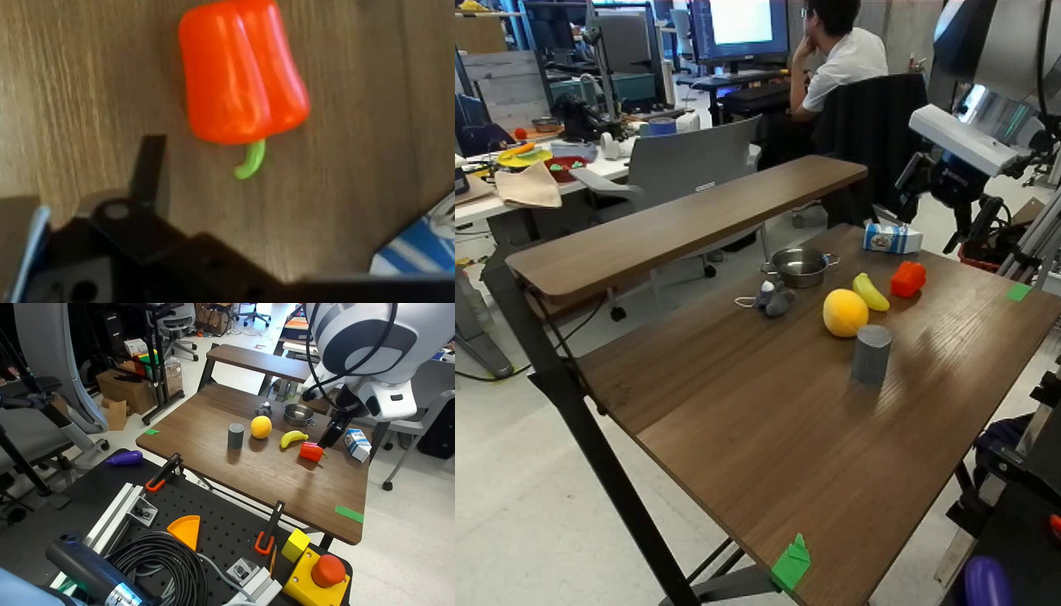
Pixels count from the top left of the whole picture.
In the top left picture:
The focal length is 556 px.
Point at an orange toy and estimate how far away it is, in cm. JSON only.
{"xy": [238, 67], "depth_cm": 22.0}
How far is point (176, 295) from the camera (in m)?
0.090
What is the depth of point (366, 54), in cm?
27.2
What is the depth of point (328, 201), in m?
0.281
